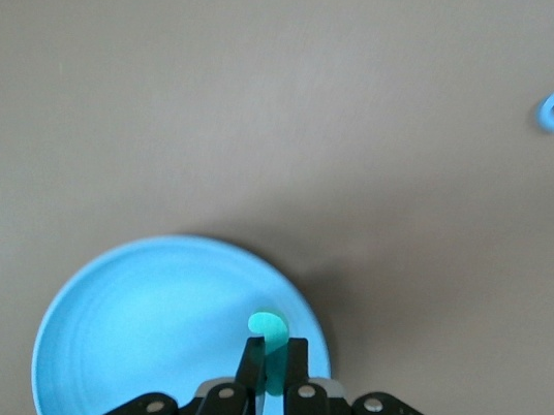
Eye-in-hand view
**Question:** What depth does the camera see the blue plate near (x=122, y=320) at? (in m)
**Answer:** 0.282 m.

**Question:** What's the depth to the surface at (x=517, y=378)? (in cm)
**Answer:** 28.3 cm.

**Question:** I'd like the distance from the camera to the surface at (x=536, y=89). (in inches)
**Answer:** 10.3 in.

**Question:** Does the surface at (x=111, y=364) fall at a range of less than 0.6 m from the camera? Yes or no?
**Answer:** Yes.

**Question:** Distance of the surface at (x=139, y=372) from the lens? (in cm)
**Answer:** 28.5 cm.

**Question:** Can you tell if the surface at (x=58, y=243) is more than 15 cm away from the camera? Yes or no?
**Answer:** Yes.

